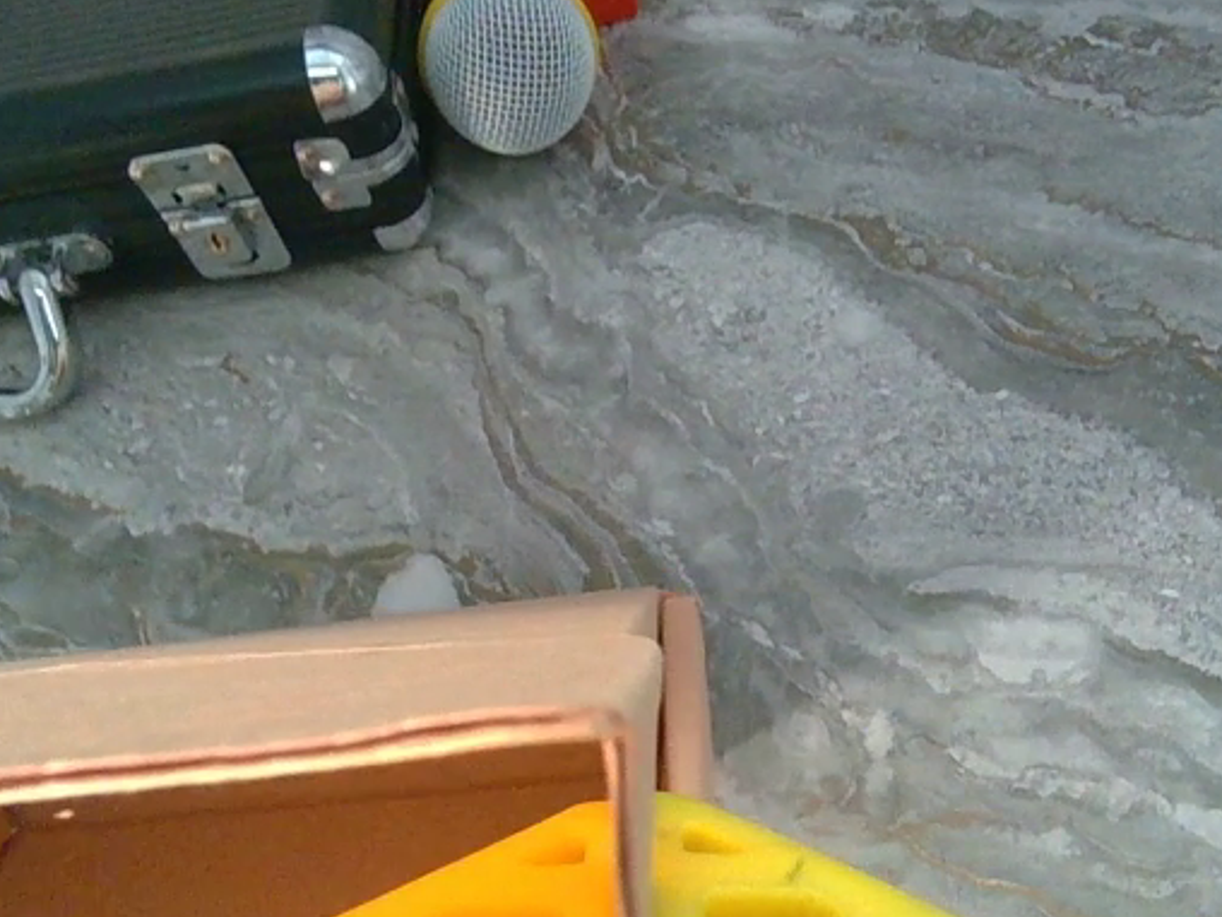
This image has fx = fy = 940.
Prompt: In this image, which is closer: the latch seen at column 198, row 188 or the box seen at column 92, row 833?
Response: the box

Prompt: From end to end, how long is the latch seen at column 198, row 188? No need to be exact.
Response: about 0.04 metres

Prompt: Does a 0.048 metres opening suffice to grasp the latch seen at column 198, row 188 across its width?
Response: yes

